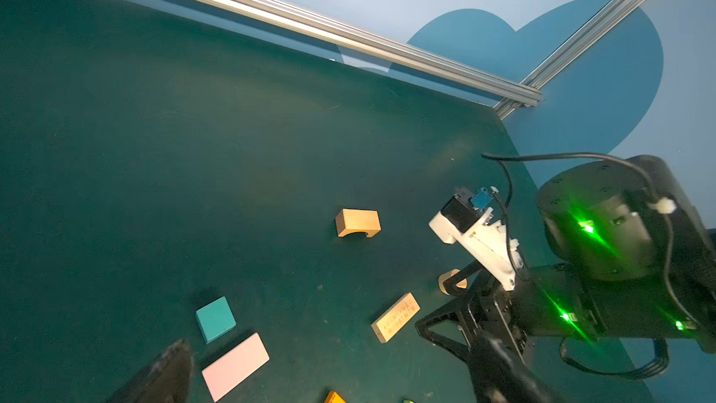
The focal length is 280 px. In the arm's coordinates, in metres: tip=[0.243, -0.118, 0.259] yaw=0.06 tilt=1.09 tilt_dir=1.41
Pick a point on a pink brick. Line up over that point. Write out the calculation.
Pink brick: pixel (237, 364)
Going straight down, the gripper lands at: (232, 374)
Error right in the image ≈ 0.003 m
Error up in the image ≈ 0.008 m
Image right, in the arm's axes = (cos(yaw), sin(yaw)) = (cos(0.06), sin(0.06)) = (0.998, 0.060)
Image up, in the arm's axes = (-sin(yaw), cos(yaw)) = (-0.060, 0.998)
Move = error right × image right + error up × image up = 0.003 × (0.998, 0.060) + 0.008 × (-0.060, 0.998) = (0.003, 0.008) m
Goal = tip + move = (0.243, -0.118) + (0.003, 0.008) = (0.246, -0.110) m
Length of the move = √(0.003² + 0.008²) = 0.009 m
Already lined up (within 0.02 m)? 0.009 < 0.02, so yes
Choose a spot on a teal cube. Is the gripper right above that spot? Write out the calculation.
Teal cube: pixel (215, 316)
Going straight down, the gripper lands at: (232, 374)
Error right in the image ≈ -0.026 m
Error up in the image ≈ 0.046 m
Image right, in the arm's axes = (cos(yaw), sin(yaw)) = (cos(0.06), sin(0.06)) = (0.998, 0.060)
Image up, in the arm's axes = (-sin(yaw), cos(yaw)) = (-0.060, 0.998)
Move = error right × image right + error up × image up = -0.026 × (0.998, 0.060) + 0.046 × (-0.060, 0.998) = (-0.029, 0.044) m
Goal = tip + move = (0.243, -0.118) + (-0.029, 0.044) = (0.214, -0.074) m
Length of the move = √((-0.029)² + 0.044²) = 0.053 m
Lined up (within 0.02 m)? 0.053 ≥ 0.02, so no
